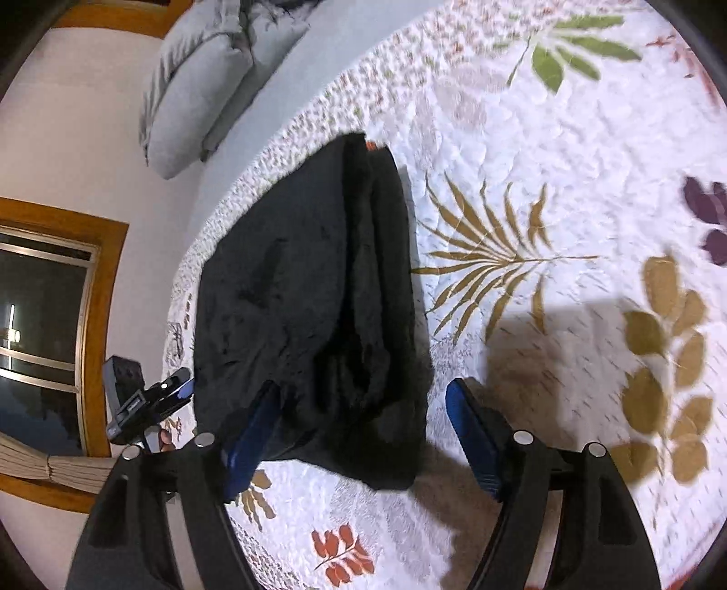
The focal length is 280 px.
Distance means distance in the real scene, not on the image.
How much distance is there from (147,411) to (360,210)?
336 millimetres

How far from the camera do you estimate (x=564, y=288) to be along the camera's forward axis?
103 millimetres

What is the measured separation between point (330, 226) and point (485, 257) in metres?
0.08

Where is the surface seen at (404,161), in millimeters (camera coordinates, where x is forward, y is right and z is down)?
(200, 33, -118)

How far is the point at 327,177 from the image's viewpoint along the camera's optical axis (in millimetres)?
138

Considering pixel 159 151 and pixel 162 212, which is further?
pixel 162 212

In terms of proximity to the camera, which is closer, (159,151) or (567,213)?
(567,213)

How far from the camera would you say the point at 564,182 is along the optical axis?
104 millimetres

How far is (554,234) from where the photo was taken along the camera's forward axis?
4.31 inches

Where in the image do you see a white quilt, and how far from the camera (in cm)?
(568, 149), 10.1 cm

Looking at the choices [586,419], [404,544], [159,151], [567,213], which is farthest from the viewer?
[159,151]

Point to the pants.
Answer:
(309, 290)

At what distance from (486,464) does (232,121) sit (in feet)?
3.63

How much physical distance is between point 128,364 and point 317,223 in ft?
1.14

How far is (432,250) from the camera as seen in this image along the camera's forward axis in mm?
168

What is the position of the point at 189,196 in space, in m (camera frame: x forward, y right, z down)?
(1.457, -1.136, -0.729)

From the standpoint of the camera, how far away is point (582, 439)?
3.22 inches

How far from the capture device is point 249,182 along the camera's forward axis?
48.2cm

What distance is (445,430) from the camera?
13.5cm

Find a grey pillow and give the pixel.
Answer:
(196, 90)
